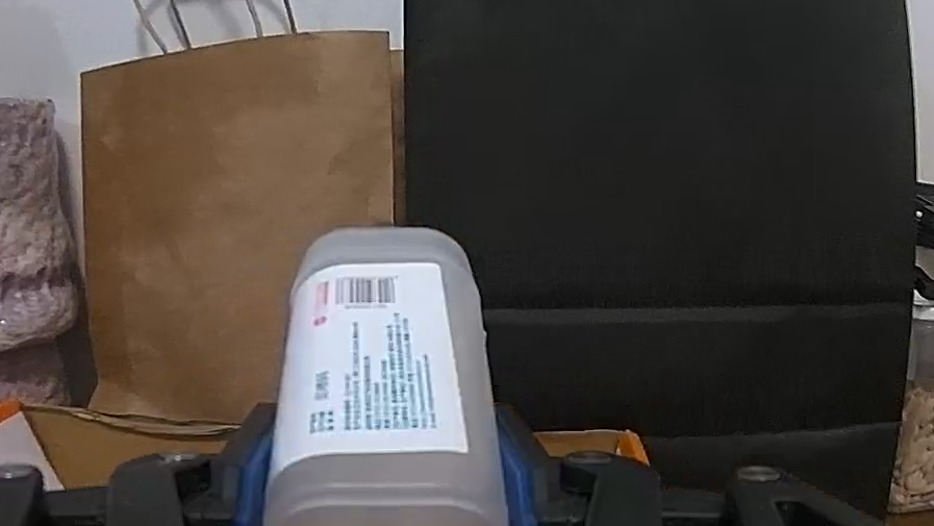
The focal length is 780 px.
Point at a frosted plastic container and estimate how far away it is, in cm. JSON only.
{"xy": [385, 490], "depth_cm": 10.2}
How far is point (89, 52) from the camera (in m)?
0.49
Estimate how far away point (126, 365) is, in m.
0.45
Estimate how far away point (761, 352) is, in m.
0.33
